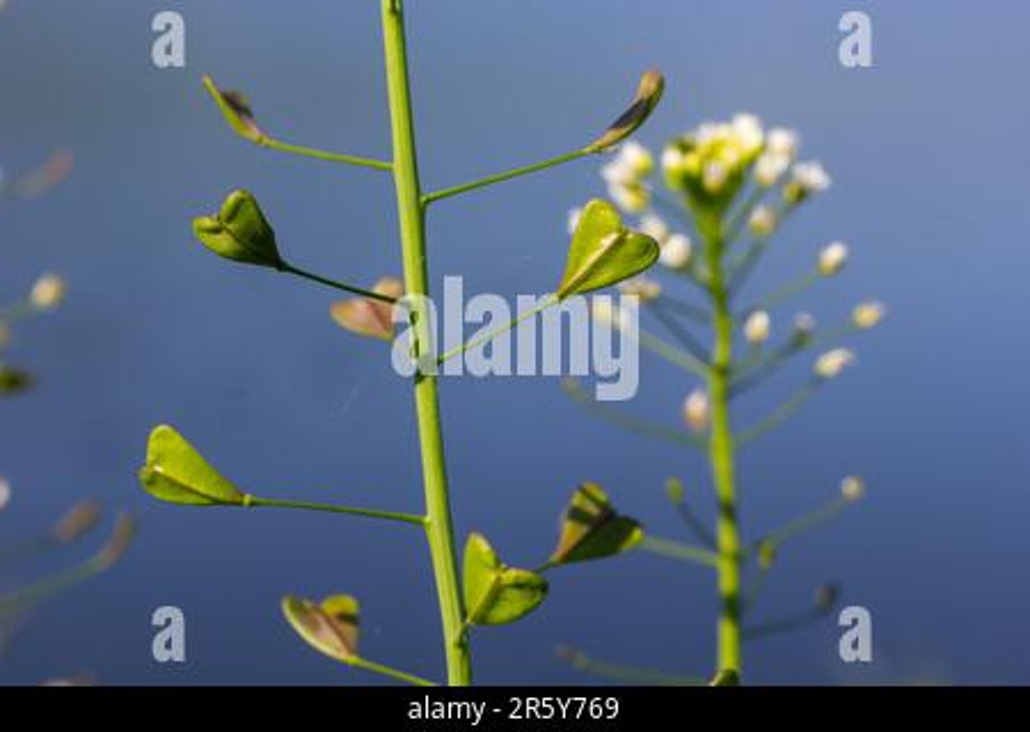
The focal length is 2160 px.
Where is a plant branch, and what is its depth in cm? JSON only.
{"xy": [337, 508], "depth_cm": 14.4}
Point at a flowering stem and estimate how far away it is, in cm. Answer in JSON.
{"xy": [724, 460], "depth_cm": 23.0}
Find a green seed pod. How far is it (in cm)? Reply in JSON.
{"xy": [239, 232], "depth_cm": 14.4}
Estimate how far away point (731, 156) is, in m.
0.26
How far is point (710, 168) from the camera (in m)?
0.25
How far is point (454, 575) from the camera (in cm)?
14.3
